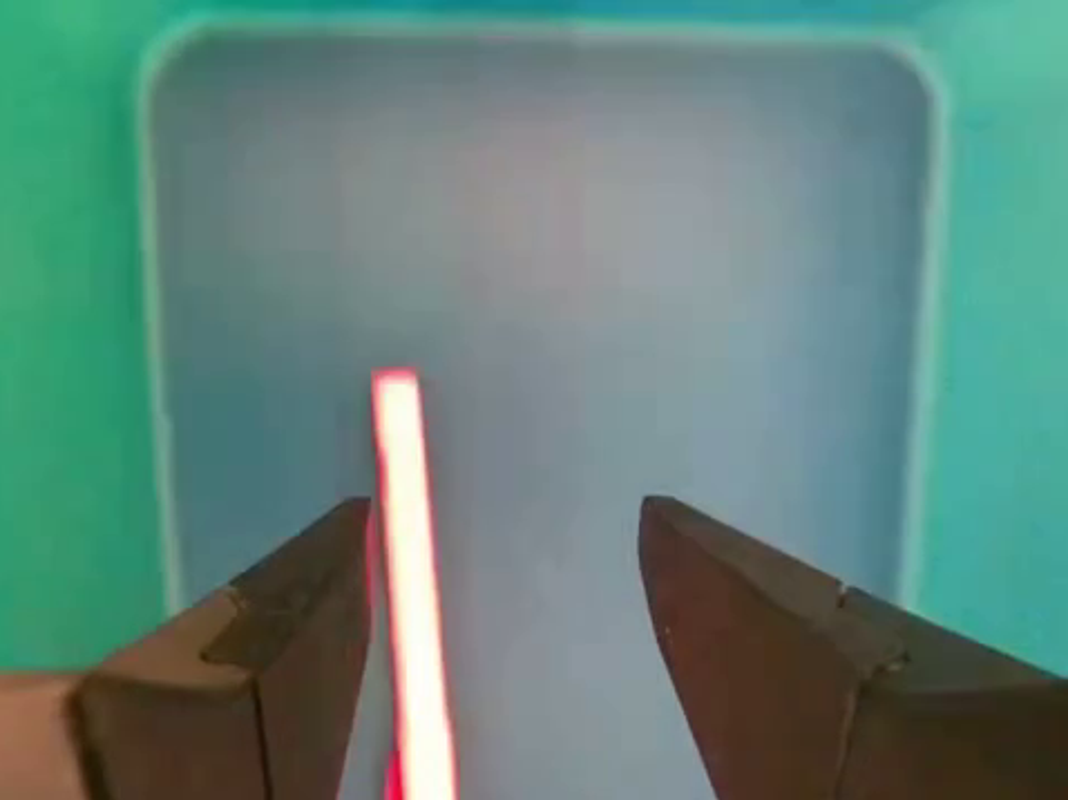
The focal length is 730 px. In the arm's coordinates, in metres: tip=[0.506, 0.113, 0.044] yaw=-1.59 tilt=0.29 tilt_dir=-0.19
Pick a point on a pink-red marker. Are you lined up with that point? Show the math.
Pink-red marker: pixel (396, 515)
Spot straight below the gripper: (485, 485)
Gap right in the picture ≈ -0.019 m
Gap up in the picture ≈ -0.005 m
Picture right, in the arm's axes = (cos(yaw), sin(yaw)) = (cos(-1.59), sin(-1.59)) = (-0.019, -1.000)
Picture up, in the arm's axes = (-sin(yaw), cos(yaw)) = (1.000, -0.019)
Move = gap right × picture right + gap up × picture up = -0.019 × (-0.019, -1.000) + (-0.005) × (1.000, -0.019) = (-0.005, 0.019) m
New position = tip + move = (0.506, 0.113) + (-0.005, 0.019) = (0.501, 0.132) m
Length of the move = √((-0.005)² + 0.019²) = 0.01965 m
Lined up (within 0.02 m)? 0.01965 < 0.02, so yes
